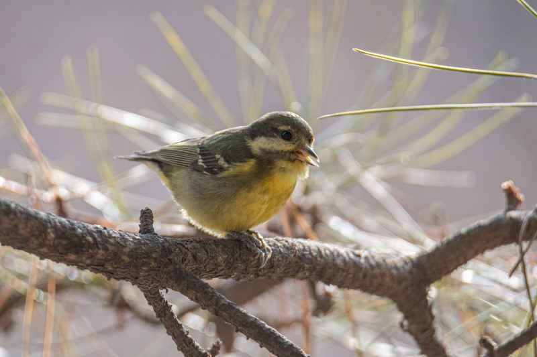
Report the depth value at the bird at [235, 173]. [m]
0.344
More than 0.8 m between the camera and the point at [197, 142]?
No.
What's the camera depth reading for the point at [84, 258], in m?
0.230
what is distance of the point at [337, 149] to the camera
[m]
0.392
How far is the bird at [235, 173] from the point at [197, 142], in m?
0.048
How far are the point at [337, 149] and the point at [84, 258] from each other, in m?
0.186
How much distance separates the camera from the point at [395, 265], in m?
0.321
